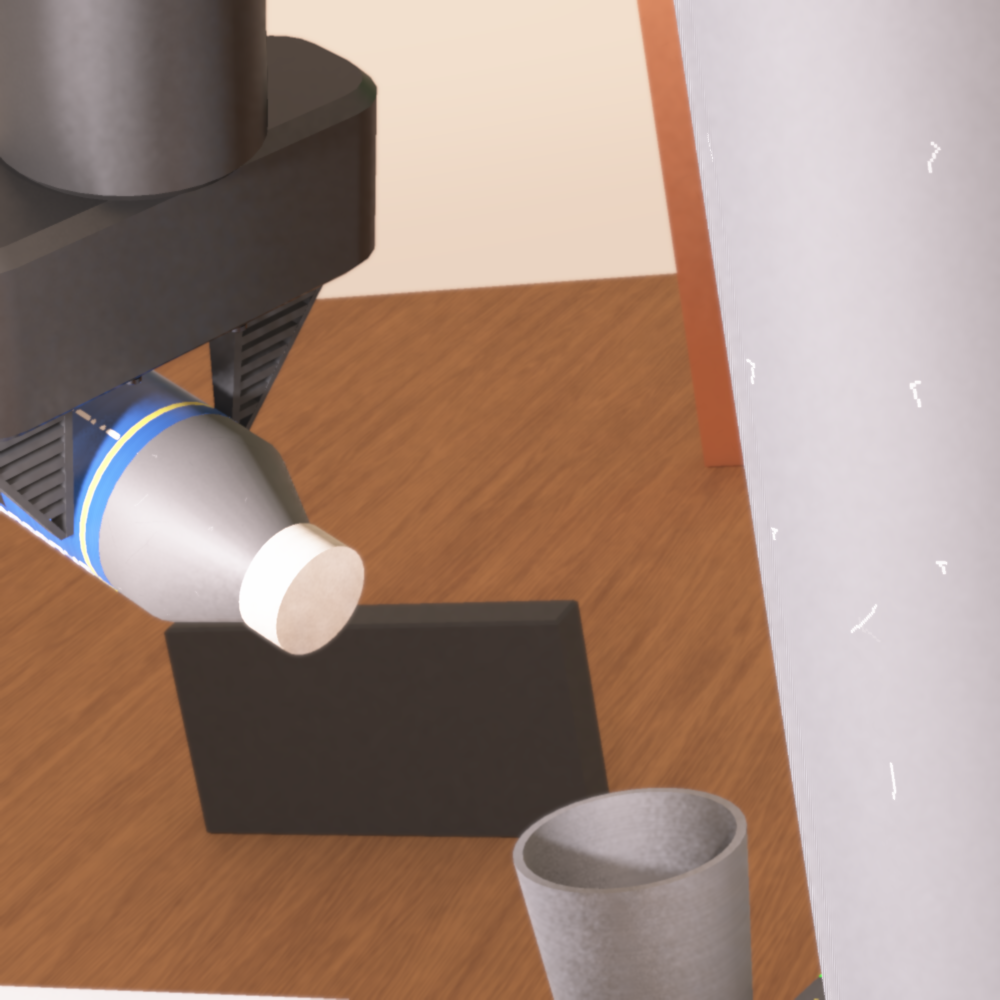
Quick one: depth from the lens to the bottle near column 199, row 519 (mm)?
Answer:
About 666 mm.
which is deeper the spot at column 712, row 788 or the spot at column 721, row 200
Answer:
The spot at column 712, row 788.
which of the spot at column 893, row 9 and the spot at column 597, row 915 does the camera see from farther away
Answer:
The spot at column 597, row 915.
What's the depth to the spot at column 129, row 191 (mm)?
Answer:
About 613 mm.
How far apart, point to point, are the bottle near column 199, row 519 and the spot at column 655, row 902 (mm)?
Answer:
About 214 mm.
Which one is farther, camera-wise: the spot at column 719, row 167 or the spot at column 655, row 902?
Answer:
The spot at column 655, row 902.
